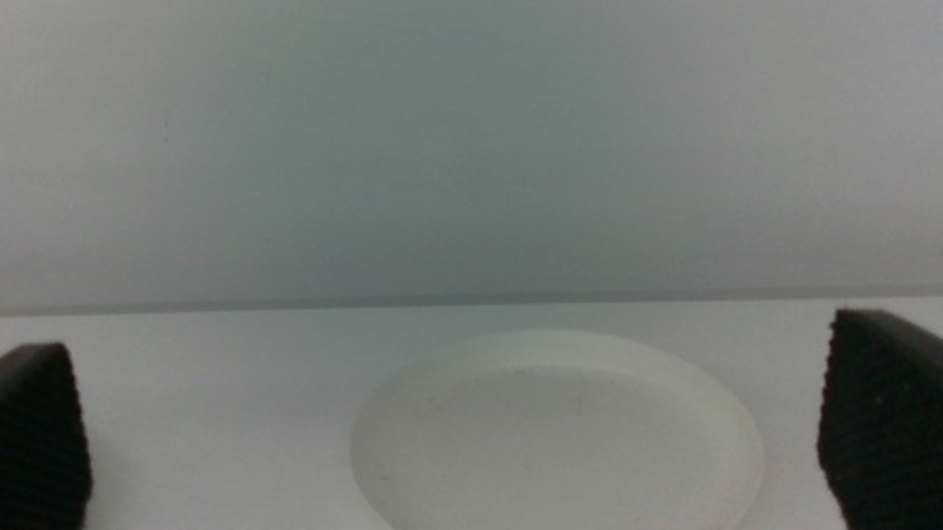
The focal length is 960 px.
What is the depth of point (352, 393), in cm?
53.0
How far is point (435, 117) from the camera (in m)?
0.63
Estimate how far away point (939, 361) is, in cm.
9.9
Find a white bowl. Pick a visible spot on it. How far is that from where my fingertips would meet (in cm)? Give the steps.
Where the fingertips would meet: pixel (466, 426), depth ≈ 11.9 cm
White bowl: pixel (560, 439), depth ≈ 47.9 cm
Forward = object depth - fingertip depth = 47.9 - 11.9 = 36.0 cm
Right of the fingertips ≈ 6.9 cm
Down from the fingertips ≈ 10.4 cm
Distance = sqrt(forward^2 + right^2 + down^2) = sqrt(36.0^2 + 6.9^2 + 10.4^2) = 38.1 cm
